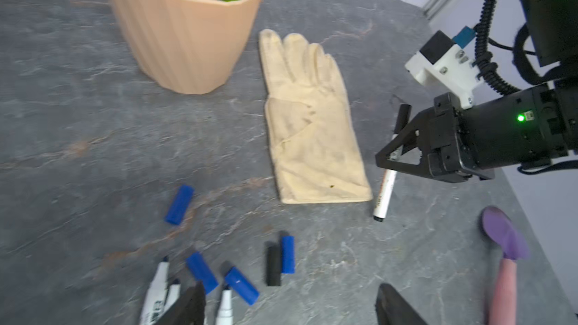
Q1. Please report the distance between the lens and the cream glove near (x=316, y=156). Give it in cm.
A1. 30.0 cm

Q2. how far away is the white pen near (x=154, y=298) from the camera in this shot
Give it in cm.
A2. 18.3 cm

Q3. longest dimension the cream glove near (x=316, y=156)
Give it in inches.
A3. 9.5 in

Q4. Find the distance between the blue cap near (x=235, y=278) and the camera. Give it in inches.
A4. 8.3 in

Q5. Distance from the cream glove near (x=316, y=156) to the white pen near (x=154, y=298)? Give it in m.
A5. 0.215 m

